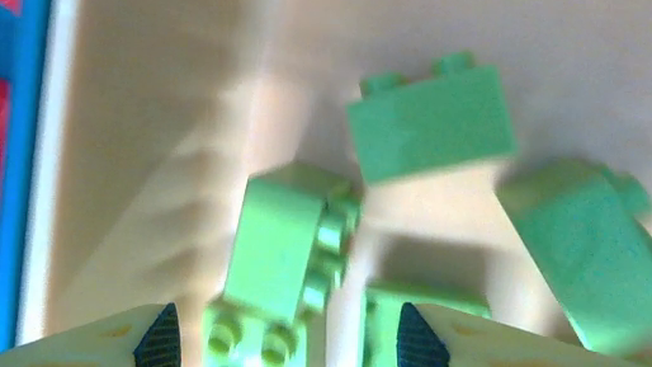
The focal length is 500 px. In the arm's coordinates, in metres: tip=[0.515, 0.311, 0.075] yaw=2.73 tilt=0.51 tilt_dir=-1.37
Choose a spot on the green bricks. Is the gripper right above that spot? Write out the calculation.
Green bricks: at (430, 121)
Spot straight below the gripper: (325, 278)
Error right in the picture: about 0.025 m
Error up in the picture: about 0.038 m
Picture right, in the arm's axes = (cos(yaw), sin(yaw)) = (cos(2.73), sin(2.73)) = (-0.916, 0.400)
Picture up, in the arm's axes = (-sin(yaw), cos(yaw)) = (-0.400, -0.916)
Move = error right * picture right + error up * picture up = 0.025 * (-0.916, 0.400) + 0.038 * (-0.400, -0.916) = (-0.038, -0.025) m
Goal = tip + move = (0.515, 0.311) + (-0.038, -0.025) = (0.477, 0.286) m
Distance to move = sqrt((-0.038)^2 + (-0.025)^2) = 0.045 m
Lined up (within 0.02 m)? 0.045 >= 0.02, so no
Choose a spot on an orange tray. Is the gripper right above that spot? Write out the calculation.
Orange tray: at (165, 24)
Spot straight below the gripper: (325, 278)
Error right in the picture: about -0.030 m
Error up in the picture: about 0.060 m
Picture right, in the arm's axes = (cos(yaw), sin(yaw)) = (cos(2.73), sin(2.73)) = (-0.916, 0.400)
Picture up, in the arm's axes = (-sin(yaw), cos(yaw)) = (-0.400, -0.916)
Move = error right * picture right + error up * picture up = -0.030 * (-0.916, 0.400) + 0.060 * (-0.400, -0.916) = (0.003, -0.067) m
Goal = tip + move = (0.515, 0.311) + (0.003, -0.067) = (0.518, 0.244) m
Distance to move = sqrt(0.003^2 + (-0.067)^2) = 0.067 m
Lined up (within 0.02 m)? 0.067 >= 0.02, so no
